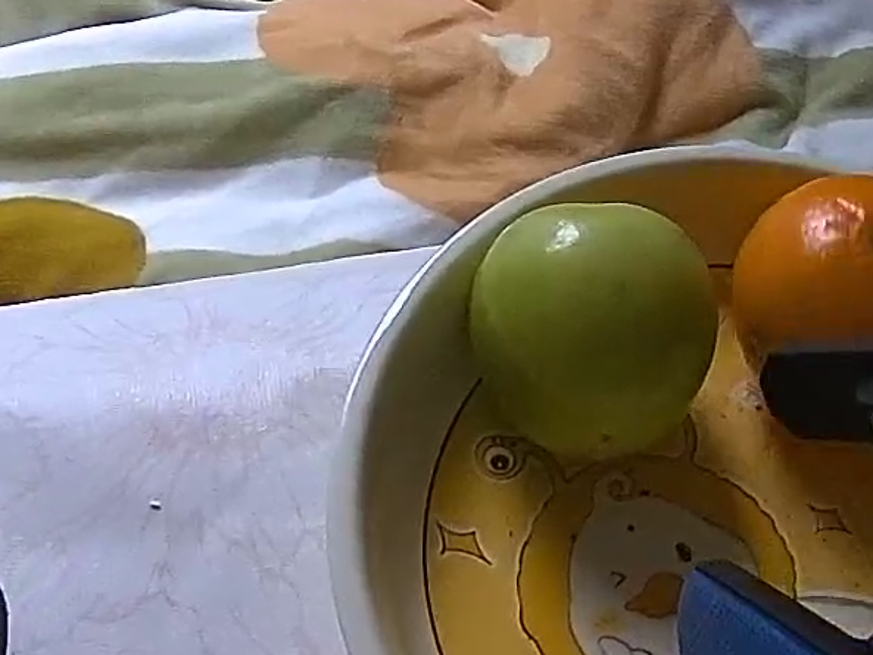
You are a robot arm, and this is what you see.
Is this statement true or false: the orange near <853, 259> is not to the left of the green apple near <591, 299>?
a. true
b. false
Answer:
a
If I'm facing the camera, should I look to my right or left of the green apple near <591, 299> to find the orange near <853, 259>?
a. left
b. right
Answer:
a
